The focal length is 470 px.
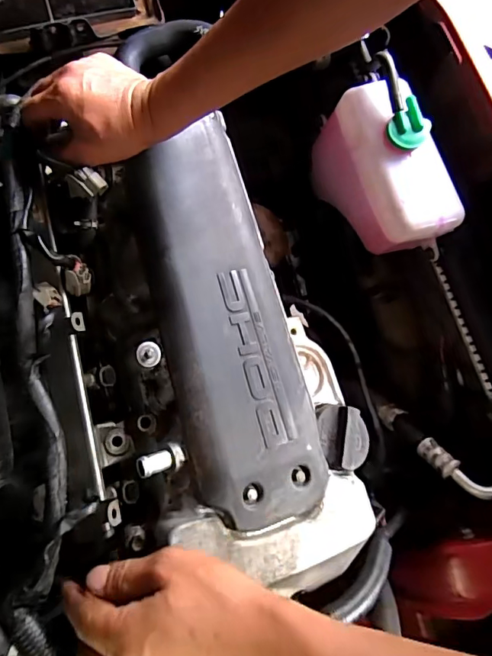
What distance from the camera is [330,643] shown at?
302 millimetres

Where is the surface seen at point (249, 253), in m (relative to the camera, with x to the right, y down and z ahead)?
(0.001, -0.070, 0.423)

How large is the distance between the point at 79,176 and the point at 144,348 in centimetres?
15.4

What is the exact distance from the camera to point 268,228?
0.626 metres

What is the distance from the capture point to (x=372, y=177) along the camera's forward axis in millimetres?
496

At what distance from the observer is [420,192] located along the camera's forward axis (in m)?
0.490

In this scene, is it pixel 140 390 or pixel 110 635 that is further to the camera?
pixel 140 390

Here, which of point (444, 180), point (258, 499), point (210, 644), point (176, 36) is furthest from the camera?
point (176, 36)

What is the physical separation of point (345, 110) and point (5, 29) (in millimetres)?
451

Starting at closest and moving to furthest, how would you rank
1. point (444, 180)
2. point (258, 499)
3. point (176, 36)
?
1. point (258, 499)
2. point (444, 180)
3. point (176, 36)

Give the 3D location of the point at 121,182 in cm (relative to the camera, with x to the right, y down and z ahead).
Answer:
(-11.3, -13.3, 39.6)

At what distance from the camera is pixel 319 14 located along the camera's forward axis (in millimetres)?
278

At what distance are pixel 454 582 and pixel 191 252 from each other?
40.0 cm

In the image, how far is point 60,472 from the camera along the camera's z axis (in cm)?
35.8

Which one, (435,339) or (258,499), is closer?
(258,499)

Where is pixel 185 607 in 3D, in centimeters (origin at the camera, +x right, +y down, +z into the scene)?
(-3.9, 16.0, 31.1)

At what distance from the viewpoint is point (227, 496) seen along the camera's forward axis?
0.381 metres

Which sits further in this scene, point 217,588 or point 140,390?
point 140,390

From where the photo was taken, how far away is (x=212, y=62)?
31.1 centimetres

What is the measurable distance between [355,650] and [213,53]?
0.372 meters

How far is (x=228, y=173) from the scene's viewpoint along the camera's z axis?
0.426 metres

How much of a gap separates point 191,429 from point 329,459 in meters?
0.129

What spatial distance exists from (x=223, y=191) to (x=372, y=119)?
0.205 metres
